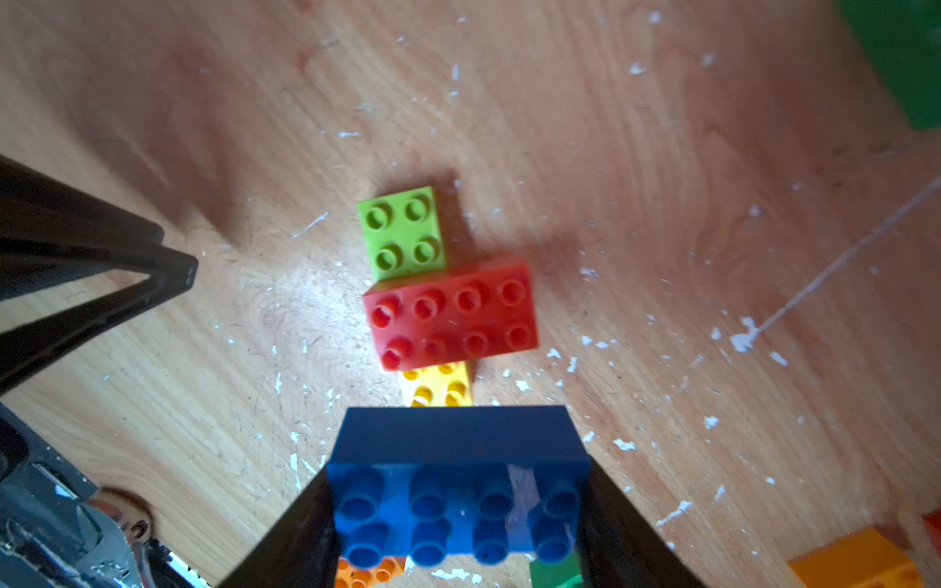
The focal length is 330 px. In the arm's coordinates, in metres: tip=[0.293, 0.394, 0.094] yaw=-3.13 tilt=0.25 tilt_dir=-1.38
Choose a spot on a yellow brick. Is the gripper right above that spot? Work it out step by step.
Yellow brick: pixel (439, 384)
Going straight down, the gripper lands at: (463, 475)
Gap right in the picture ≈ -0.014 m
Gap up in the picture ≈ -0.005 m (measured in the arm's xy plane; from this camera angle, the point appears above the landing spot)
Picture right, in the arm's axes = (cos(yaw), sin(yaw)) = (cos(-3.13), sin(-3.13)) = (-1.000, -0.012)
Picture up, in the arm's axes = (-sin(yaw), cos(yaw)) = (0.012, -1.000)
Move = gap right * picture right + gap up * picture up = -0.014 * (-1.000, -0.012) + (-0.005) * (0.012, -1.000) = (0.014, 0.005) m
Goal = tip + move = (0.293, 0.394) + (0.014, 0.005) = (0.307, 0.399) m
Distance to move = sqrt(0.014^2 + 0.005^2) = 0.015 m
Lined up (within 0.02 m)? 0.015 < 0.02, so yes
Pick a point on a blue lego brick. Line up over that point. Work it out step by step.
Blue lego brick: pixel (507, 466)
Going straight down, the gripper lands at: (463, 475)
Gap right in the picture ≈ 0.011 m
Gap up in the picture ≈ 0.016 m
Picture right, in the arm's axes = (cos(yaw), sin(yaw)) = (cos(-3.13), sin(-3.13)) = (-1.000, -0.012)
Picture up, in the arm's axes = (-sin(yaw), cos(yaw)) = (0.012, -1.000)
Move = gap right * picture right + gap up * picture up = 0.011 * (-1.000, -0.012) + 0.016 * (0.012, -1.000) = (-0.011, -0.016) m
Goal = tip + move = (0.293, 0.394) + (-0.011, -0.016) = (0.282, 0.378) m
Distance to move = sqrt((-0.011)^2 + (-0.016)^2) = 0.019 m
Already lined up (within 0.02 m)? 0.019 < 0.02, so yes
